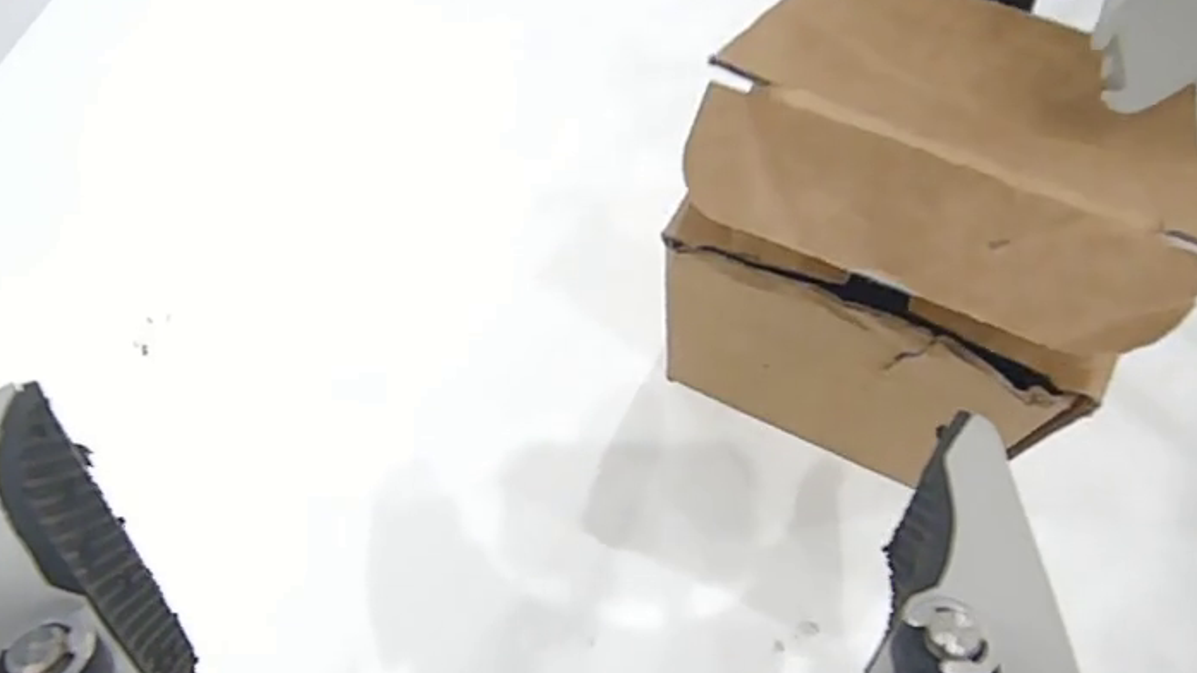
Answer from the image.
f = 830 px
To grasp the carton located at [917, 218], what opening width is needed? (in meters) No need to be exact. 0.08 m
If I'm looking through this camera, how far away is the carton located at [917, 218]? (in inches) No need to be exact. 5 in
